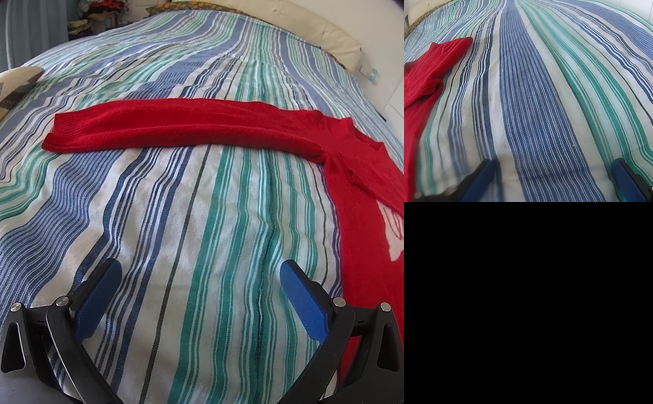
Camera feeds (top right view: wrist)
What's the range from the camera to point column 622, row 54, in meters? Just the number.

0.141

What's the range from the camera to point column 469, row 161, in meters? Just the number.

0.099

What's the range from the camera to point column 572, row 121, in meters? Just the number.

0.101

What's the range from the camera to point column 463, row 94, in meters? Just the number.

0.156

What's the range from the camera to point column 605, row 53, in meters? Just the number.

0.147

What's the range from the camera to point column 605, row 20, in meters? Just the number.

0.203

